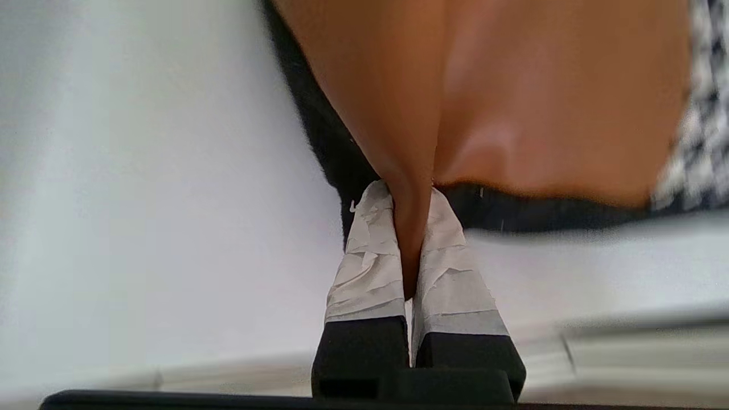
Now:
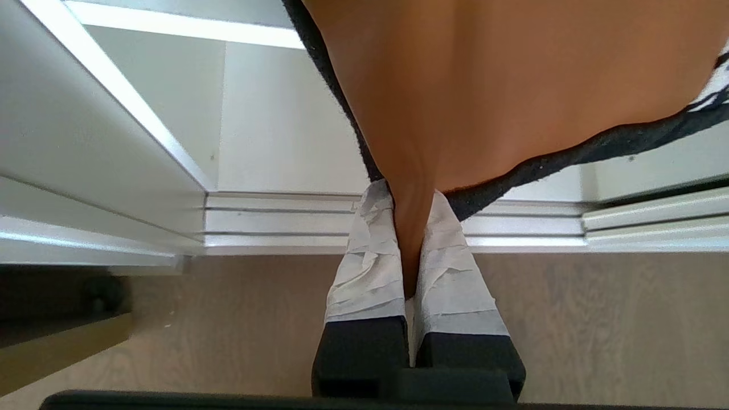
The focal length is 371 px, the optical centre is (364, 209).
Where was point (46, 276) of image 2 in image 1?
out of view
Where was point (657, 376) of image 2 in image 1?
out of view
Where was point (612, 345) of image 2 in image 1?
out of view
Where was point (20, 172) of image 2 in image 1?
out of view
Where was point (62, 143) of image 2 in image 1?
out of view
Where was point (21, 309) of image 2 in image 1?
out of view
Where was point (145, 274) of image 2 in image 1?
out of view
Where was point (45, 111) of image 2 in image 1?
out of view
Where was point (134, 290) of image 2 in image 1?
out of view
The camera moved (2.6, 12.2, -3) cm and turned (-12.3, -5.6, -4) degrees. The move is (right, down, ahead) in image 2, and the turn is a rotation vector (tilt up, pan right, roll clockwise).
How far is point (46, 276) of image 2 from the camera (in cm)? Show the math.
In image 1: out of view, so can't triangulate
Estimated depth: about 61.6 cm
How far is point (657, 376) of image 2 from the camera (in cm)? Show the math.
In image 1: out of view, so can't triangulate
Estimated depth: about 89.4 cm
